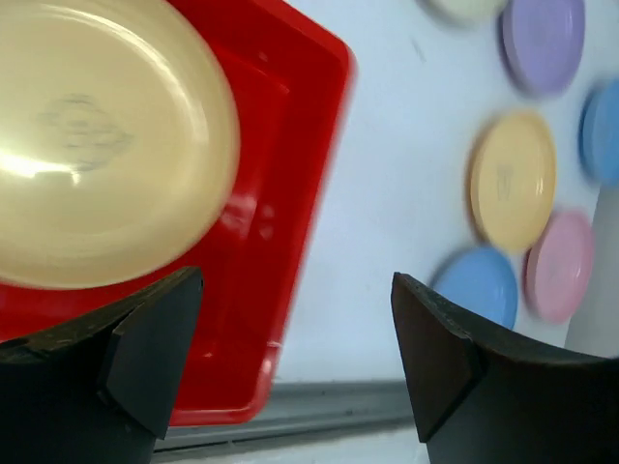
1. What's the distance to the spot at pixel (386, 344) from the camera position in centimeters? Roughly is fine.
45 cm.
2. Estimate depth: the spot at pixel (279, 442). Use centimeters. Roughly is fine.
39 cm.
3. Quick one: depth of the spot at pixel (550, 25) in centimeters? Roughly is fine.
55 cm.
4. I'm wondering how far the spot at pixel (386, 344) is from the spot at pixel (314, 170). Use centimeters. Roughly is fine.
26 cm.
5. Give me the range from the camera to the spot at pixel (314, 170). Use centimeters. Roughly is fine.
28 cm.
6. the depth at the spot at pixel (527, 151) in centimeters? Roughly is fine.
56 cm.
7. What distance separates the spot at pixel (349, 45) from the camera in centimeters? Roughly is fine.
37 cm.
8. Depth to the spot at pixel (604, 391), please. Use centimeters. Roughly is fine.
5 cm.
